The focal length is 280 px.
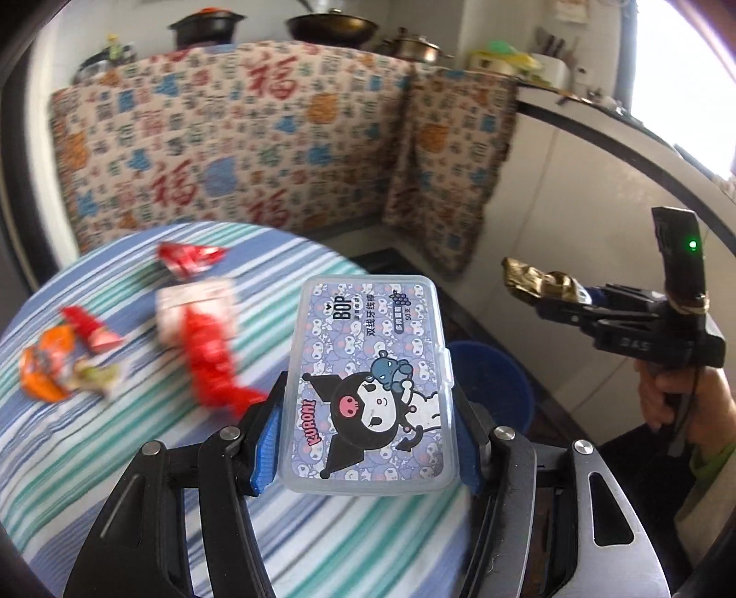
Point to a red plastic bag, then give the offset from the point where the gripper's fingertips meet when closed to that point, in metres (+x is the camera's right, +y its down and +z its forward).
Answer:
(209,364), offset (-0.117, 0.010, 0.058)

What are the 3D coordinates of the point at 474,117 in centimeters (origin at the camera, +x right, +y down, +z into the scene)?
(28.4, -48.6, 58.3)

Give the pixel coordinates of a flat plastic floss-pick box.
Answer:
(368, 384)

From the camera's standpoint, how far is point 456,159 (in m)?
0.669

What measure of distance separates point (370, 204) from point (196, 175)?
558mm

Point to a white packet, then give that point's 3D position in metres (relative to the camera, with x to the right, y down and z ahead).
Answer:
(198, 299), at (-0.162, -0.005, 0.241)

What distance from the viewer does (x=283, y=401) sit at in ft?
0.306

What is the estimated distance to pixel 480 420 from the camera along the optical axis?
81 millimetres

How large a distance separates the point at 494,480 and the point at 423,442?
0.095 ft

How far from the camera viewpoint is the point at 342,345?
0.348 feet

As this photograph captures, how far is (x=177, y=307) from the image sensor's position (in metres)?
0.232

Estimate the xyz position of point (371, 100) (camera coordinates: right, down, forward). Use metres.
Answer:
(0.016, -0.562, 0.638)

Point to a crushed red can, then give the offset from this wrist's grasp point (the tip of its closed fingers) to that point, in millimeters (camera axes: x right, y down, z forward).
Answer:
(191, 260), offset (-201, -86, 152)

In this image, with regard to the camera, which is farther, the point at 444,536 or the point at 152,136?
the point at 152,136

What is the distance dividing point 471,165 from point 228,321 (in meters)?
0.688

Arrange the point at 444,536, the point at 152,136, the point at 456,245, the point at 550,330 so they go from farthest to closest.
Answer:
the point at 456,245 > the point at 550,330 > the point at 152,136 > the point at 444,536

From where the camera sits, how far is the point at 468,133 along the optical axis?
2.018 feet

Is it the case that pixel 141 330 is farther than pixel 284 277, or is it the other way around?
pixel 284 277

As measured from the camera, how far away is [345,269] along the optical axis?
37.2 cm

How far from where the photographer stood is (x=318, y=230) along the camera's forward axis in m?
0.852

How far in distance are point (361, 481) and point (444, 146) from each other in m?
0.804
